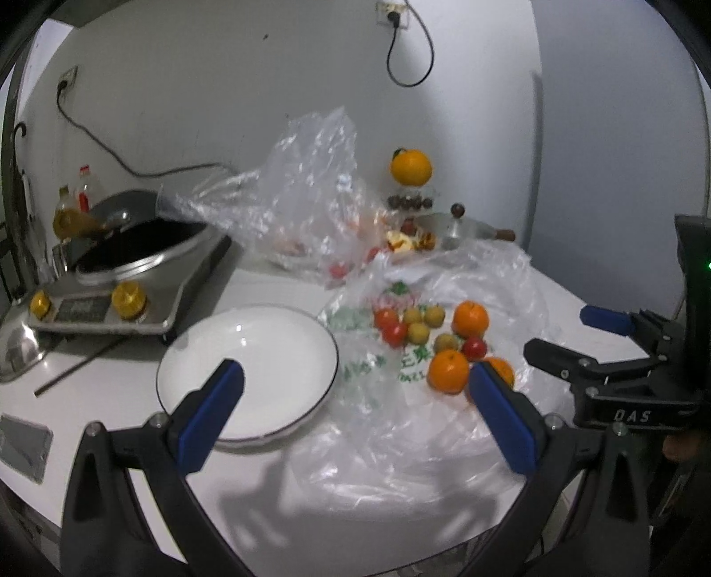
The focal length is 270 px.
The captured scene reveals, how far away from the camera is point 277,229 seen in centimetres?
41.9

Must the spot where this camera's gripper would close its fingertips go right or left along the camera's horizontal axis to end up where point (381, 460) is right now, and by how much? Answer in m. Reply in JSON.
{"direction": "right", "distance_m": 0.021}

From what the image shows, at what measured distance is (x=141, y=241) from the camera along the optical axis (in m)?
0.322

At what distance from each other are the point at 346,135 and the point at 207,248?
11.02 inches

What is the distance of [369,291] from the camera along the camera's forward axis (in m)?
0.337

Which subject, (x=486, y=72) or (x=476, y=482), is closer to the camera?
(x=476, y=482)

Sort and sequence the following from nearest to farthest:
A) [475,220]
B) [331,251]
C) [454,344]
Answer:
1. [454,344]
2. [331,251]
3. [475,220]

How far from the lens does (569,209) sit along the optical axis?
0.497m

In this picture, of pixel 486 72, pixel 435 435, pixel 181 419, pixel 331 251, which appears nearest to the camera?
pixel 181 419

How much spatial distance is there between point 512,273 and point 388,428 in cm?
25.9

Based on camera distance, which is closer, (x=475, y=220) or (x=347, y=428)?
(x=347, y=428)

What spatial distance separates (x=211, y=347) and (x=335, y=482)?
19.3cm

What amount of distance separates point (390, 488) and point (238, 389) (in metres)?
0.131

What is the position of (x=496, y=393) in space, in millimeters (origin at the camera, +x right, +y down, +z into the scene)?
(53, 39, 85)

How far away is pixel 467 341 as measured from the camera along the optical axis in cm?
26.7

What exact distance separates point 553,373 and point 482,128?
2.708ft

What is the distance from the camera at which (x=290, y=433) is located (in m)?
0.190

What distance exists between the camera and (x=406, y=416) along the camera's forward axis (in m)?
0.209

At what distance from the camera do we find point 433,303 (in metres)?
0.351

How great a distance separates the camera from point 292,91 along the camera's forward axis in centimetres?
52.9

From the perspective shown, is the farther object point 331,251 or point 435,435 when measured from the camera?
point 331,251

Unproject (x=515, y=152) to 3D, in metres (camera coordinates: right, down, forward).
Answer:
(0.557, -0.463, 0.730)

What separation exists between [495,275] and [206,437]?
364 mm

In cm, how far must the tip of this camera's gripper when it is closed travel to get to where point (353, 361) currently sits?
14.2

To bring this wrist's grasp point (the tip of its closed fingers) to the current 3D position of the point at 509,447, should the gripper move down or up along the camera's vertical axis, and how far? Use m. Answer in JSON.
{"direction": "down", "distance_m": 0.020}

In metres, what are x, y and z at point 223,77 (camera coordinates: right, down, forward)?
(-0.319, -0.513, 0.463)

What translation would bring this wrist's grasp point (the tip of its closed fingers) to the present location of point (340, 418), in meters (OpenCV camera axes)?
(-0.011, 0.074, 0.076)
